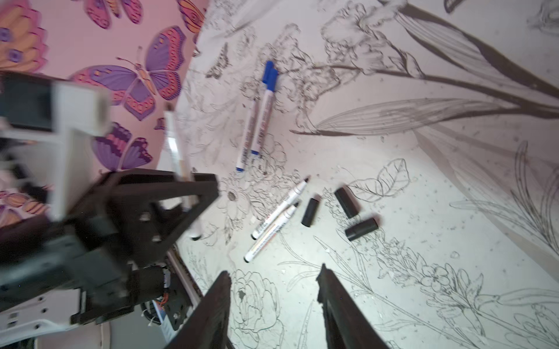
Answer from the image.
Q1. Making a collage where they overlap and the real depth order is kept, which of the black pen cap seen at 367,226 or the blue cap seen at 272,76 goes behind?
A1. the blue cap

Q2. If the camera rolled a half turn around its lens axis, which side of the image would the black pen cap seen at 367,226 be on, right or left?
A2. left

Q3. If the robot collected items in top-down order as shown in the photo, which of the blue cap seen at 272,76 or the black pen cap seen at 367,226 would be collected earlier?
A3. the blue cap

Q4. If the black pen cap seen at 367,226 gets picked up only if it is not farther from the camera than the blue cap seen at 272,76, does the black pen cap seen at 367,226 get picked up?
A4. yes

Q5. Suppose the arm on whichever side of the frame is closer handles the black pen cap seen at 367,226. Is that the left-side arm?
A5. no

Q6. Zoomed in at the bottom of this image and scrolling up, which of the black pen cap seen at 367,226 or the blue cap seen at 272,76 comes into view first?
A6. the black pen cap

